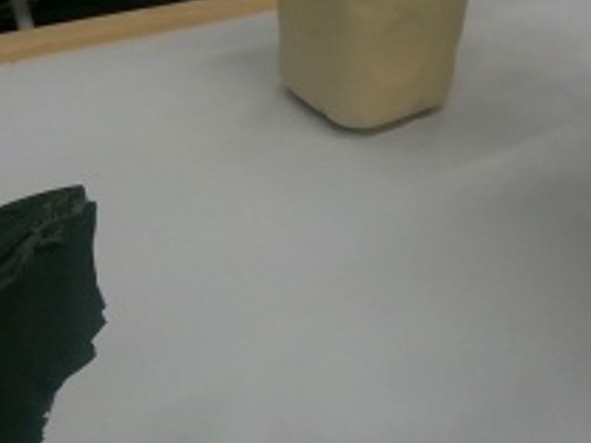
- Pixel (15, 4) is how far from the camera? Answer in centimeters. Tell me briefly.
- In camera coordinates, pixel (15, 4) has a depth of 157.0 centimeters.
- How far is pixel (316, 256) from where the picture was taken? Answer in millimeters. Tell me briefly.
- Pixel (316, 256) sits 262 millimeters from the camera.
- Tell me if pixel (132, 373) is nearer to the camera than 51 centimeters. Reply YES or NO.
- YES
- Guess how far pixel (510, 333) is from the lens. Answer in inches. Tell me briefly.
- Pixel (510, 333) is at a depth of 9.0 inches.
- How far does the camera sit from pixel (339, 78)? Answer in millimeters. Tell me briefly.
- In camera coordinates, pixel (339, 78) has a depth of 314 millimeters.
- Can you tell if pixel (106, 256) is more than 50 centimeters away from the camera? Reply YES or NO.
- NO
